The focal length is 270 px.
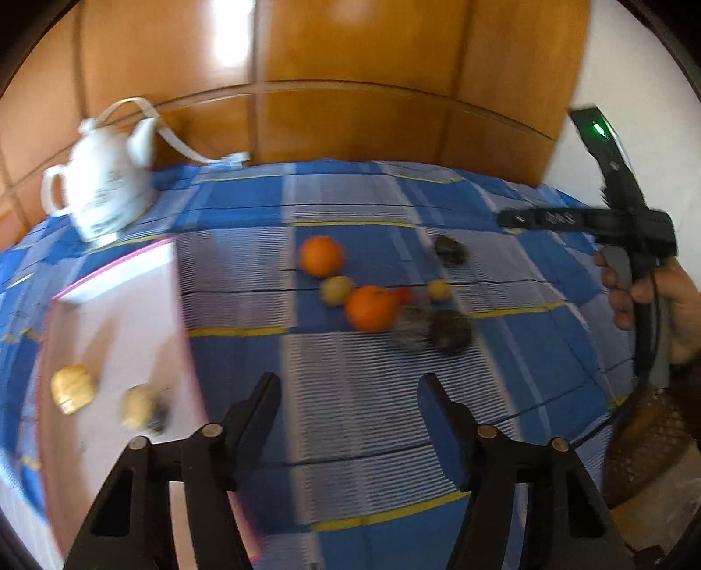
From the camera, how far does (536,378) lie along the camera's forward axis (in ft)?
0.681

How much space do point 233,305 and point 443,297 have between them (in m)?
0.197

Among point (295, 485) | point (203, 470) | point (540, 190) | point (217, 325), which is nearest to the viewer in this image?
point (203, 470)

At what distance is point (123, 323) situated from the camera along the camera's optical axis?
197 mm

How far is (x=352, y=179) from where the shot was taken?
410mm

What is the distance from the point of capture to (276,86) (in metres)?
0.345

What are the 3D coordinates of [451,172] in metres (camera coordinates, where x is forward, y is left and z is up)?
(0.474, -0.209, 0.273)

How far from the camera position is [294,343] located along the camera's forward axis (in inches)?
8.43

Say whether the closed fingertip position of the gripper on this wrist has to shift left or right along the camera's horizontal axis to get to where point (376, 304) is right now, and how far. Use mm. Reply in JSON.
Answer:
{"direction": "right", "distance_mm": 22}

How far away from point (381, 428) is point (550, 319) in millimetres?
248

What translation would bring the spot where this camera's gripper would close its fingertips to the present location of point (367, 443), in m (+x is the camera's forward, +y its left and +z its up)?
(0.036, -0.013, -0.059)

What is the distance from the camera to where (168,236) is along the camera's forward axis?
0.920 ft

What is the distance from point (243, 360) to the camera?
197mm

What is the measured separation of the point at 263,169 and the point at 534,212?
42.7 centimetres

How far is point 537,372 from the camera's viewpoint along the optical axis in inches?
8.36

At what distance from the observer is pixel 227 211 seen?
0.324 meters

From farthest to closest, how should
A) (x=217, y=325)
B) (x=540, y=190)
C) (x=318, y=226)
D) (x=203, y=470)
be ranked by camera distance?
(x=540, y=190) > (x=318, y=226) > (x=217, y=325) > (x=203, y=470)

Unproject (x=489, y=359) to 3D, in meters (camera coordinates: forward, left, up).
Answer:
(0.220, -0.129, -0.049)

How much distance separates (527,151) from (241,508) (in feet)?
2.765

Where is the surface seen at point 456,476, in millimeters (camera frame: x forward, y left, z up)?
(64, -32, -51)

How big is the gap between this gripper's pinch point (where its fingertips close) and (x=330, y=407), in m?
0.065

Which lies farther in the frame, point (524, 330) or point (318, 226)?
point (318, 226)

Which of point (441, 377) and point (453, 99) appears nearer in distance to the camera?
point (441, 377)

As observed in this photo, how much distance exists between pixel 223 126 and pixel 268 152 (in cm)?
10.9

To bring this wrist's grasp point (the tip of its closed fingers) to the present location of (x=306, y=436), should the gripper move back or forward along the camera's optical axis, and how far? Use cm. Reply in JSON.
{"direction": "forward", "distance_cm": 3.6}

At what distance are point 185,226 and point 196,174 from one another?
20.0 cm

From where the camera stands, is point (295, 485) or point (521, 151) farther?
point (521, 151)
